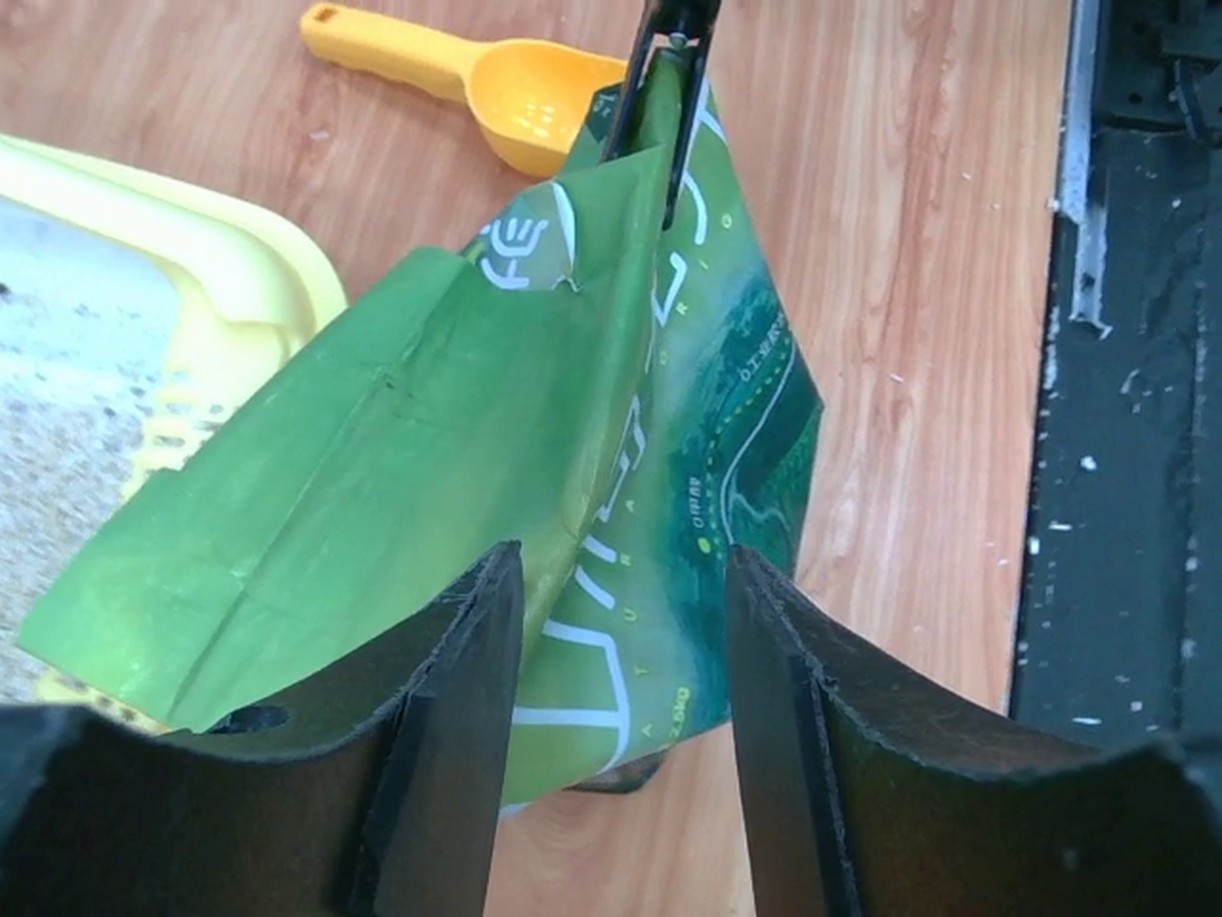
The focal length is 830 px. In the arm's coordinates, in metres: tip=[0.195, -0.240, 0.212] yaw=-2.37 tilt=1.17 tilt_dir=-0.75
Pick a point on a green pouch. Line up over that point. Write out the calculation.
Green pouch: at (556, 396)
Spot straight below the gripper: (645, 599)
Gap right in the picture: about -0.017 m
Gap up in the picture: about 0.039 m
Picture right, in the arm's axes = (cos(yaw), sin(yaw)) = (cos(-2.37), sin(-2.37)) = (-0.717, -0.697)
Picture up, in the arm's axes = (-sin(yaw), cos(yaw)) = (0.697, -0.717)
Move = gap right * picture right + gap up * picture up = -0.017 * (-0.717, -0.697) + 0.039 * (0.697, -0.717) = (0.039, -0.016) m
Goal = tip + move = (0.195, -0.240) + (0.039, -0.016) = (0.234, -0.256) m
Length of the move = sqrt(0.039^2 + (-0.016)^2) = 0.042 m
Lined up already (within 0.02 m)? 0.042 >= 0.02, so no
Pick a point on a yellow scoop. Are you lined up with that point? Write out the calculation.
Yellow scoop: at (527, 81)
Spot straight below the gripper: (645, 599)
Gap right in the picture: about -0.066 m
Gap up in the picture: about 0.251 m
Picture right, in the arm's axes = (cos(yaw), sin(yaw)) = (cos(-2.37), sin(-2.37)) = (-0.717, -0.697)
Picture up, in the arm's axes = (-sin(yaw), cos(yaw)) = (0.697, -0.717)
Move = gap right * picture right + gap up * picture up = -0.066 * (-0.717, -0.697) + 0.251 * (0.697, -0.717) = (0.222, -0.134) m
Goal = tip + move = (0.195, -0.240) + (0.222, -0.134) = (0.417, -0.374) m
Length of the move = sqrt(0.222^2 + (-0.134)^2) = 0.259 m
Lined up (within 0.02 m)? 0.259 >= 0.02, so no
